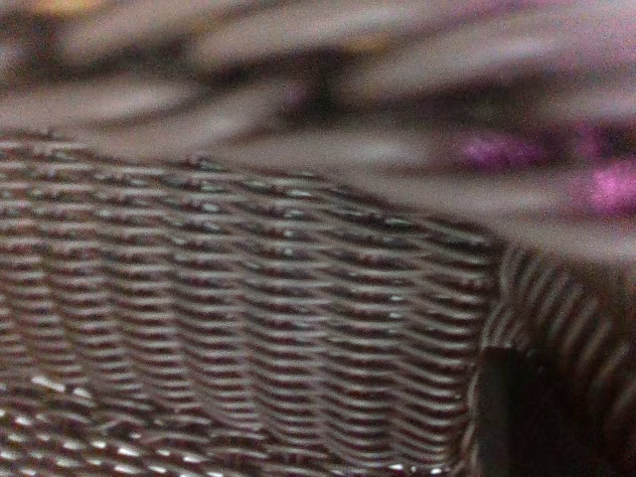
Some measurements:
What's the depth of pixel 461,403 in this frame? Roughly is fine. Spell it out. Eighteen centimetres
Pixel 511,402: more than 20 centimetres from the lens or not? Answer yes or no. No
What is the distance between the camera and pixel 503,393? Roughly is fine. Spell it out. Eleven centimetres
